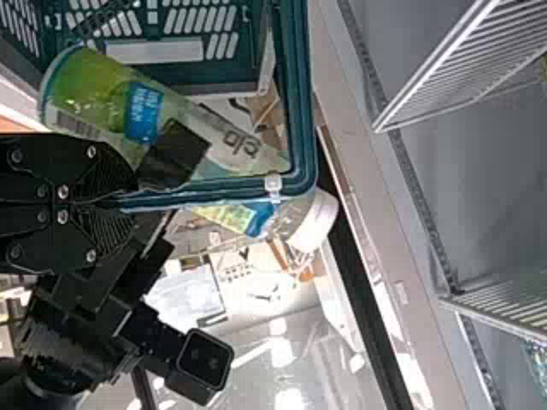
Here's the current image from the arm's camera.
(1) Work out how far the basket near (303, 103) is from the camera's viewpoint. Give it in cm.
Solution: About 20.5 cm
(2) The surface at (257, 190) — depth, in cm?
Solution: About 20.3 cm
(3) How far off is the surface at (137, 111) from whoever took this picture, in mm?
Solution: About 201 mm
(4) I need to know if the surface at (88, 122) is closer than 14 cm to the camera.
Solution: No
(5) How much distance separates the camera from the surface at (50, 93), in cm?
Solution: About 19.7 cm
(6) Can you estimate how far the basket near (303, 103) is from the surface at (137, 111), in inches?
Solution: About 3.6 in
